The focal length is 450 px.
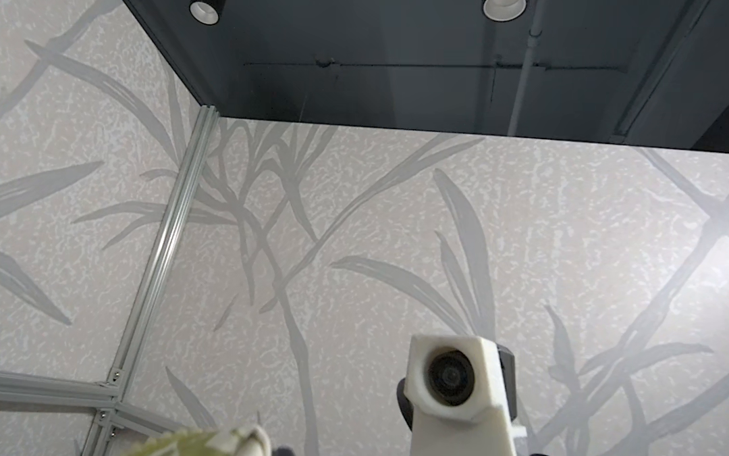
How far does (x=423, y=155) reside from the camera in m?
0.843

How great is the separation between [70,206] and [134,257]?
179mm

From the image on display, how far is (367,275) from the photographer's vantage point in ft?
2.582

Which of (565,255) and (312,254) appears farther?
(312,254)

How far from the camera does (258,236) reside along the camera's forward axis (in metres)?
0.835

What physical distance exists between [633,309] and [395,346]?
325mm

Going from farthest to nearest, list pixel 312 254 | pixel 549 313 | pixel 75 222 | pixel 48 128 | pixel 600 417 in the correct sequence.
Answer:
pixel 312 254 → pixel 549 313 → pixel 600 417 → pixel 75 222 → pixel 48 128

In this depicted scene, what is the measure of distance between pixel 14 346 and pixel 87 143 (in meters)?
0.293

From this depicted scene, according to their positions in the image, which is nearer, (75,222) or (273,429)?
(75,222)

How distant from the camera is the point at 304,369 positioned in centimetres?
74.6

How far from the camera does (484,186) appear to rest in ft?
2.658

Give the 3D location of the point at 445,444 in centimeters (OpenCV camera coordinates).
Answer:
(3.1, 8.3, 20.2)

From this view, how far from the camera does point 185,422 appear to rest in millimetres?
734

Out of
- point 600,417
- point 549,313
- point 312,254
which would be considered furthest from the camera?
point 312,254

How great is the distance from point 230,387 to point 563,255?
55.9cm

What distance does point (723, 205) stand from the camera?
758 millimetres

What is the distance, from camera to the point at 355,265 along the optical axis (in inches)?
31.29

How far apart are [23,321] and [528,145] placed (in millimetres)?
822

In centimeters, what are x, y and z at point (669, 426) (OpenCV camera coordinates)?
(37.0, 23.3, 67.6)

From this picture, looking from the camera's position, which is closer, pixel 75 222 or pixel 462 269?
pixel 75 222

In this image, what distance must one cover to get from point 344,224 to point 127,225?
1.268 ft

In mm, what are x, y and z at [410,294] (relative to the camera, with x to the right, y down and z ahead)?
(64, 99, 768)

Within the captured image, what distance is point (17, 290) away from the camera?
0.544 m
